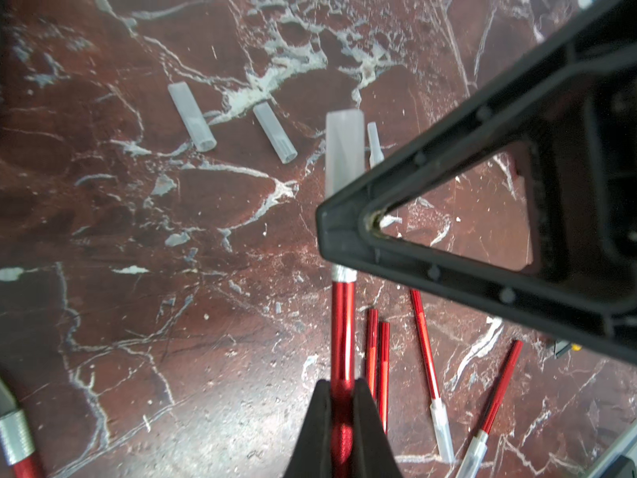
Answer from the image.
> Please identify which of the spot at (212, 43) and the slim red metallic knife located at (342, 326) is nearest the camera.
slim red metallic knife located at (342, 326)
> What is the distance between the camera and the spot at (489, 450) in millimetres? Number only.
240
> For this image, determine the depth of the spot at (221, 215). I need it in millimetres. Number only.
181
